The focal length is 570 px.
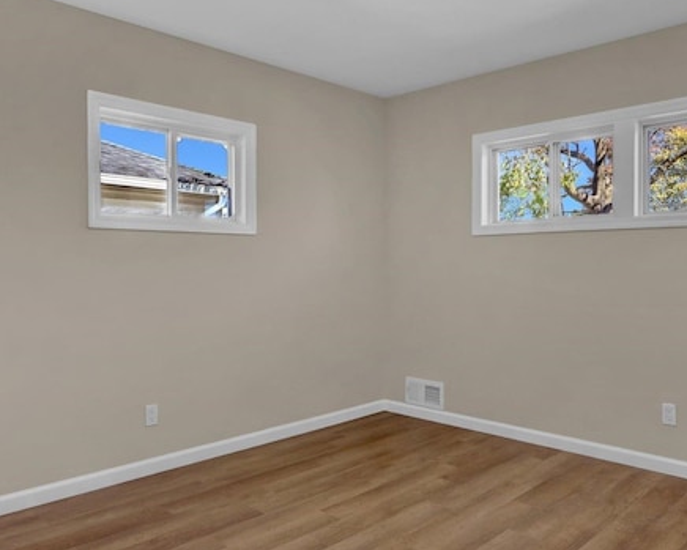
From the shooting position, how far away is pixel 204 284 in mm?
3892

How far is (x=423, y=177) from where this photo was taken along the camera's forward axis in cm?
476

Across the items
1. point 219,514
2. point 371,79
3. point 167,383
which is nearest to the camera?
point 219,514

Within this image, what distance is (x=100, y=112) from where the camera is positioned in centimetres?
345

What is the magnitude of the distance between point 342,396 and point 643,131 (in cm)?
299

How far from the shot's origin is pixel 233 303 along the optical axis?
4.05 m

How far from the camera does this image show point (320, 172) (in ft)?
15.0

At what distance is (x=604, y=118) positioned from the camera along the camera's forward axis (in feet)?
11.9

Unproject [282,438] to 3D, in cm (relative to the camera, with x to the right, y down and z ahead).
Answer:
(-43, 120, 428)

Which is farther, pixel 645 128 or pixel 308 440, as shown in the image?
pixel 308 440

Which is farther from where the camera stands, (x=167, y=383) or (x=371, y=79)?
(x=371, y=79)

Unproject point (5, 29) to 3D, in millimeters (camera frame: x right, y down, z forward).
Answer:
(-1749, -1283, 3075)

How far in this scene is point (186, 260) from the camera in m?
3.81

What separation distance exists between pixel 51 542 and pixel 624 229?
3.57 meters

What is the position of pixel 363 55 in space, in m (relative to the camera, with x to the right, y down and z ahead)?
(0.14, -1.56, 4.00)

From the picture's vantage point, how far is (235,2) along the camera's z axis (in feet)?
10.5

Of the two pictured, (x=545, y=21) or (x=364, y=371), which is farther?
(x=364, y=371)

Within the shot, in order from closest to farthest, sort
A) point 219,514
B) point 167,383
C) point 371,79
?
point 219,514, point 167,383, point 371,79

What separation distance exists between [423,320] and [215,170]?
2052 mm

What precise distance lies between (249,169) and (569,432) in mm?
2892

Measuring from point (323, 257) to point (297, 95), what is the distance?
1.29 m

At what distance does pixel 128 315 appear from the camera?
3.55 m

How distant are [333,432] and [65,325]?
6.79 ft
